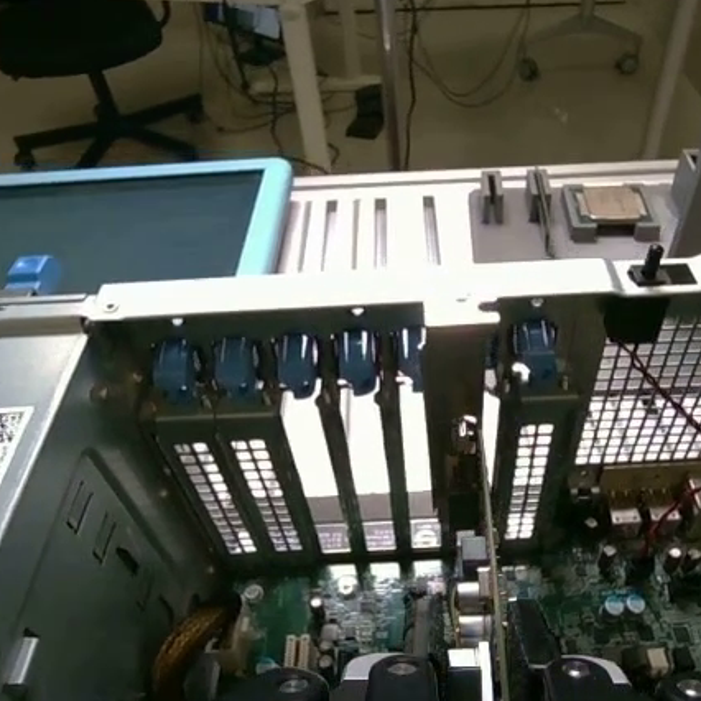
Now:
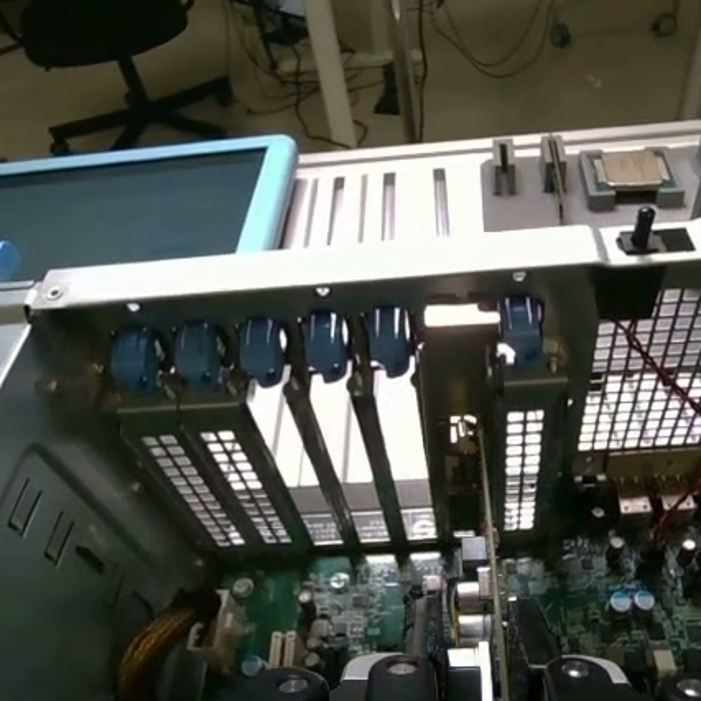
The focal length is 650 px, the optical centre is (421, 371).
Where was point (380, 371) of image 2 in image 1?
[406, 386]
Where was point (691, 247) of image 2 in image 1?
[693, 281]
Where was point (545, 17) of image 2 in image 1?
[516, 51]
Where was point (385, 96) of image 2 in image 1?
[357, 120]
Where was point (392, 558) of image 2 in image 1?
[396, 566]
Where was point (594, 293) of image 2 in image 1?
[603, 319]
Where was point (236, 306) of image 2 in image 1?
[271, 323]
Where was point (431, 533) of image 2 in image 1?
[434, 542]
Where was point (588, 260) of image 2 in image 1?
[603, 290]
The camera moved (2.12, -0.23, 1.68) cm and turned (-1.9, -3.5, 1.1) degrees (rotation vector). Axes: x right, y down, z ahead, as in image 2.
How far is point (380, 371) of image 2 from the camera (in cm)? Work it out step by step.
In image 1: (406, 386)
Lens distortion: small
Corrected for the turn = (406, 386) rotated by (1.9, 3.5, -1.1) degrees = (446, 364)
Disparity in x = 446 − 380 = 66 px
Pixels from centre = 446 − 421 = 25 px
Depth = (focal length × move right − pixels from centre × move ahead) / disparity = (650 × 2.12 − 25 × 1.68) / 66 = (1378 − 42) / 66 = 1336 / 66 = 20.2 cm
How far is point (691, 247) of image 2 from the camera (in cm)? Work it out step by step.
In image 1: (693, 281)
Lens distortion: small
Corrected for the turn = (693, 281) rotated by (1.9, 3.5, -1.1) degrees = (741, 250)
Disparity in x = 741 − 691 = 50 px
Pixels from centre = 741 − 421 = 320 px
Depth = (focal length × move right − pixels from centre × move ahead) / disparity = (650 × 2.12 − 320 × 1.68) / 50 = (1378 − 537.6) / 50 = 840.4 / 50 = 16.8 cm
